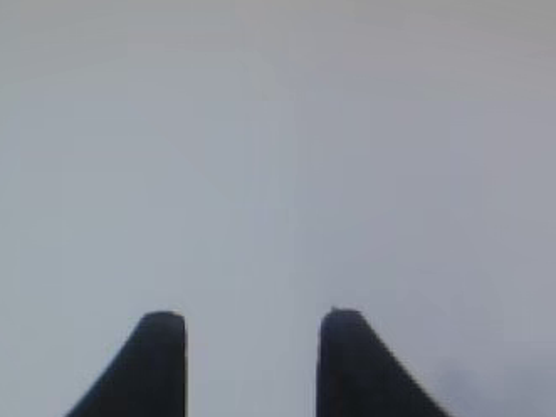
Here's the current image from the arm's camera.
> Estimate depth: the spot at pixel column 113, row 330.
14.2 inches
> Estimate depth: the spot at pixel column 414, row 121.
16.5 inches
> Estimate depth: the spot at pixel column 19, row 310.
14.4 inches
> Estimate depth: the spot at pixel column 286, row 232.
15.2 inches
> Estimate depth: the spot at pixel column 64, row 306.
14.4 inches
